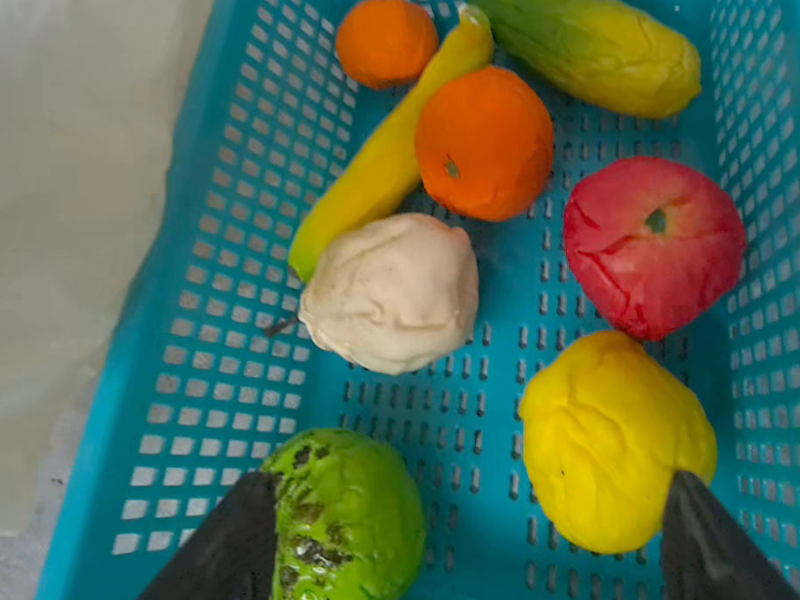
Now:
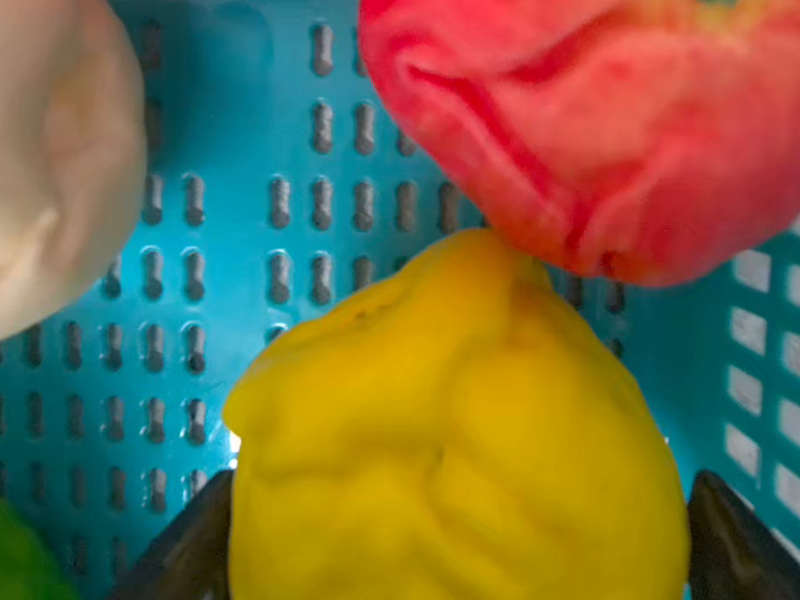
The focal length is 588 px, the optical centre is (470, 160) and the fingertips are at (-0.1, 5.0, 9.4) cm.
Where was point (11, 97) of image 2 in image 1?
[458, 267]
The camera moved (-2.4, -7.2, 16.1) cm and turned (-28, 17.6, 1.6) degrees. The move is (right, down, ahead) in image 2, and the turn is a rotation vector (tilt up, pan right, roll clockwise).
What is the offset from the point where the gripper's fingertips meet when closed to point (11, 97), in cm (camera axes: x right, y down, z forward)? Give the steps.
Same point in image 1: (458, 267)
Lens distortion: small
Corrected for the turn = (458, 267) rotated by (28, -17.6, -1.6) degrees = (262, -29)
Disparity in x = 262 - 11 = 251 px
Pixels from centre = 262 - 470 = -208 px
Depth = (focal length * move right - pixels from centre * move ahead) / disparity = (588 * (-2.4) - (-208) * 16.1) / 251 = (-1411.2 - (-3348.8)) / 251 = 1937.6 / 251 = 7.7 cm
Right of the camera = (x - centre x) * depth / focal length = (11 - 470) * 7.7 / 588 = -6.0 cm
Down from the camera = (y - centre y) * depth / focal length = (97 - 160) * 7.7 / 588 = -0.8 cm
Offset = (right, down, depth) - fingertips = (-6.0, -0.8, 7.7) - (-0.1, 5.0, 9.4) = (-5.9, -5.8, -1.7) cm
If I closed now, would that point be between the fingertips? no
